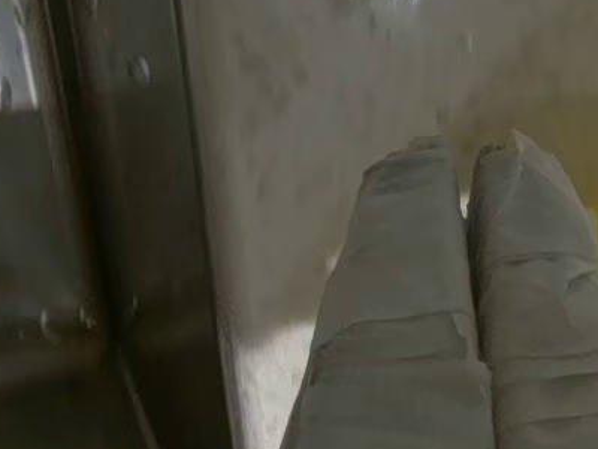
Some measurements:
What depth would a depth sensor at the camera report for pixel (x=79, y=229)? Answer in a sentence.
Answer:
Measured from the camera, pixel (x=79, y=229) is 15.9 in away.
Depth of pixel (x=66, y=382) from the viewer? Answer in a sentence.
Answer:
Along the camera's viewing axis, pixel (x=66, y=382) is 16.4 in out.
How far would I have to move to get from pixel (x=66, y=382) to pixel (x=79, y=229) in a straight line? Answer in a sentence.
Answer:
In the real scene, pixel (x=66, y=382) and pixel (x=79, y=229) are separated by 2.6 in, point to point.
